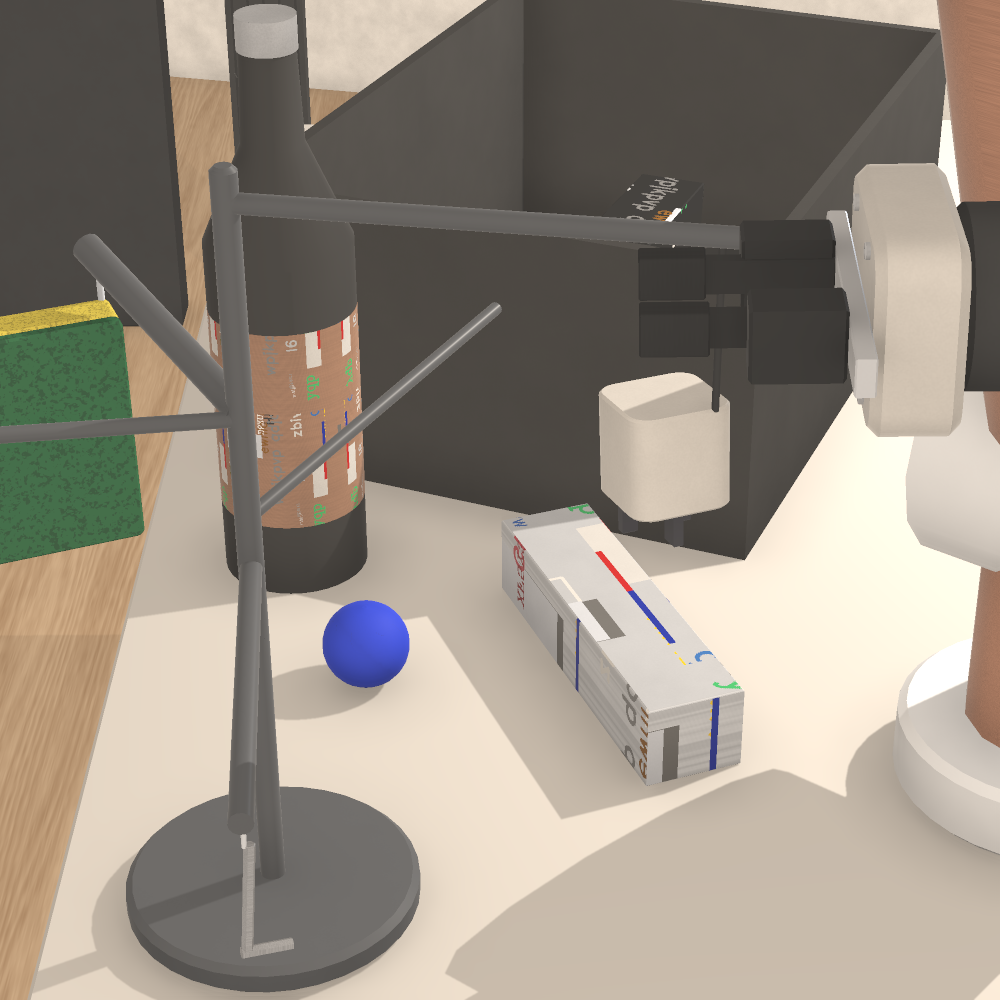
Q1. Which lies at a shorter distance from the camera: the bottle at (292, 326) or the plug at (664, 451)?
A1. The plug

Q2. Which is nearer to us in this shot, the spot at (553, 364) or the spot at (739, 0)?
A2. The spot at (553, 364)

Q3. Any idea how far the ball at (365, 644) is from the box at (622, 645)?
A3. 0.124 m

